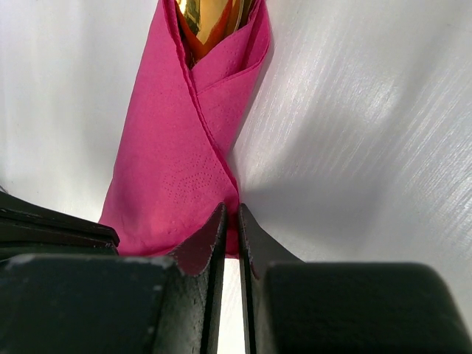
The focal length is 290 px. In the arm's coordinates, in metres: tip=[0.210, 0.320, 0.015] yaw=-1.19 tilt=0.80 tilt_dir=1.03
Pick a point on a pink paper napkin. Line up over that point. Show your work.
Pink paper napkin: pixel (172, 176)
Going straight down, the gripper lands at: (231, 211)
Gap right in the picture ≈ -0.030 m
Gap up in the picture ≈ 0.015 m
Picture right, in the arm's axes = (cos(yaw), sin(yaw)) = (cos(-1.19), sin(-1.19)) = (0.372, -0.928)
Picture up, in the arm's axes = (-sin(yaw), cos(yaw)) = (0.928, 0.372)
Move = gap right * picture right + gap up * picture up = -0.030 * (0.372, -0.928) + 0.015 * (0.928, 0.372) = (0.003, 0.033) m
Goal = tip + move = (0.210, 0.320) + (0.003, 0.033) = (0.213, 0.353) m
Length of the move = sqrt(0.003^2 + 0.033^2) = 0.033 m
Lined up before the move (within 0.02 m)? 0.033 >= 0.02, so no
